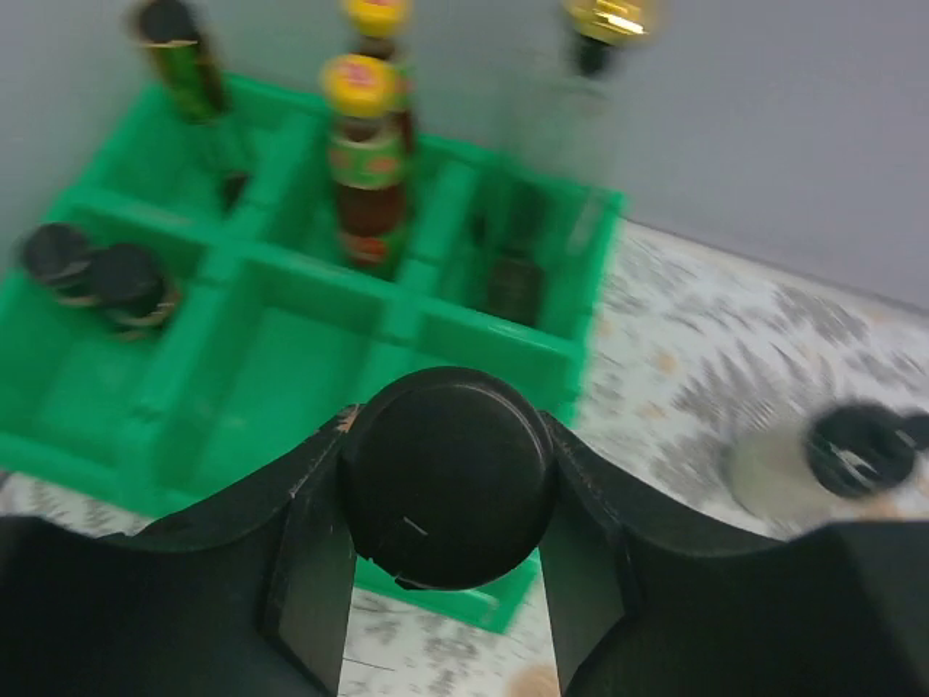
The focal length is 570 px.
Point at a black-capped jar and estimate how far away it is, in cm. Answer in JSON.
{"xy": [55, 253], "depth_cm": 32.4}
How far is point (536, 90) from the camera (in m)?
0.299
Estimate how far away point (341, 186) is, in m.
0.343
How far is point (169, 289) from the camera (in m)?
0.346
